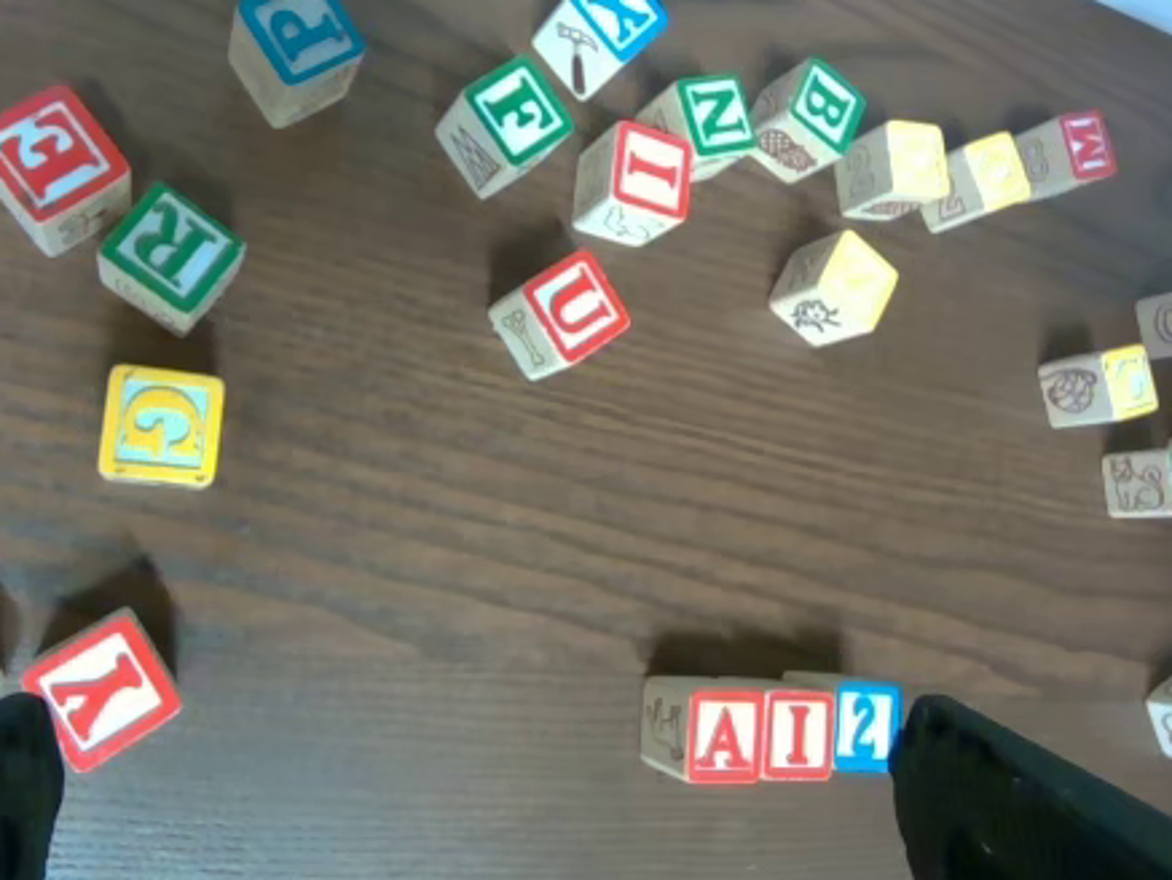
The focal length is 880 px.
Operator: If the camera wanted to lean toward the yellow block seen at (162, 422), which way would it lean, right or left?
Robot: left
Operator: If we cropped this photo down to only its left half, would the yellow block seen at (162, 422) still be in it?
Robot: yes
